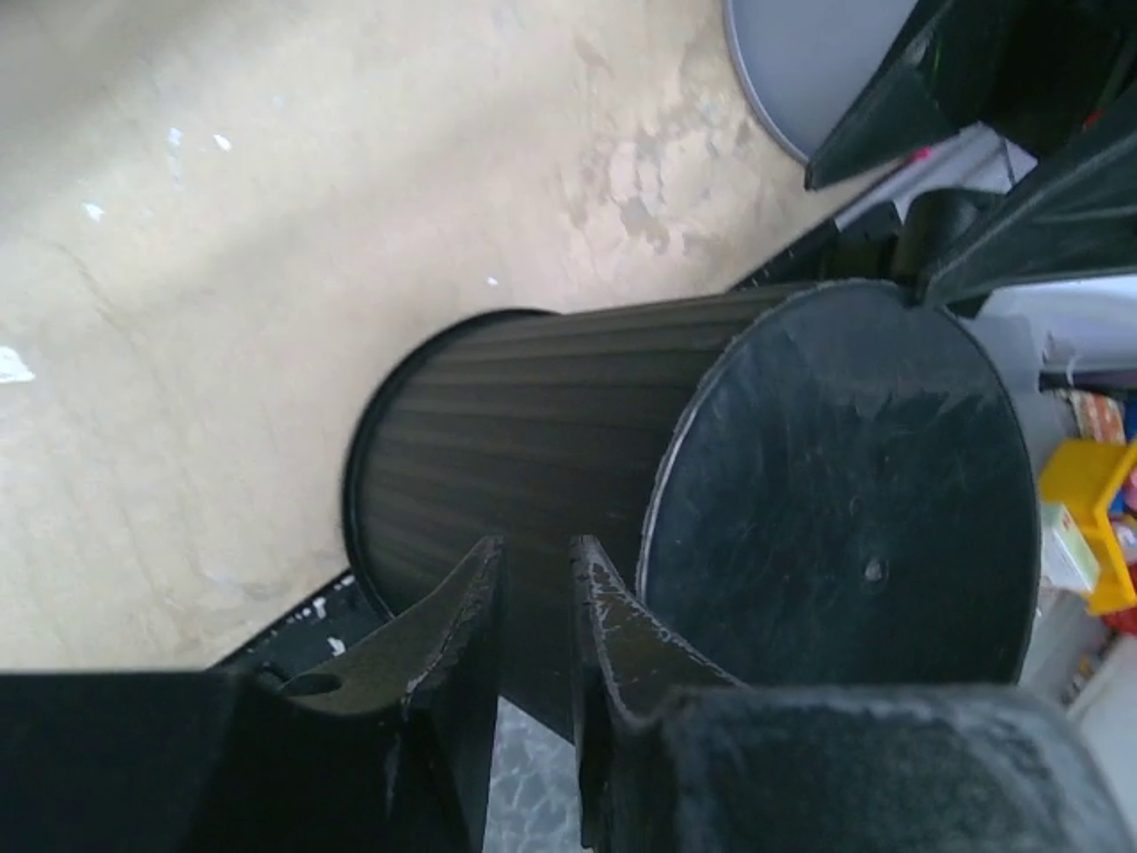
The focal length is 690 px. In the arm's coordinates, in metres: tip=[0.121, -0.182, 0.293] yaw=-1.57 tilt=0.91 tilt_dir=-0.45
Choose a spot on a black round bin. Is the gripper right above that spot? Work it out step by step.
Black round bin: pixel (795, 462)
Spot straight below the gripper: (311, 459)
Offset right in the image ≈ 0.090 m
Offset up in the image ≈ 0.014 m
Image right, in the arm's axes = (cos(yaw), sin(yaw)) = (cos(-1.57), sin(-1.57)) = (0.001, -1.000)
Image up, in the arm's axes = (-sin(yaw), cos(yaw)) = (1.000, 0.001)
Move = offset right × image right + offset up × image up = 0.090 × (0.001, -1.000) + 0.014 × (1.000, 0.001) = (0.014, -0.090) m
New position = tip + move = (0.121, -0.182) + (0.014, -0.090) = (0.135, -0.272) m
Distance to move = √(0.014² + (-0.090)²) = 0.091 m
Lined up (within 0.02 m)? 0.091 ≥ 0.02, so no
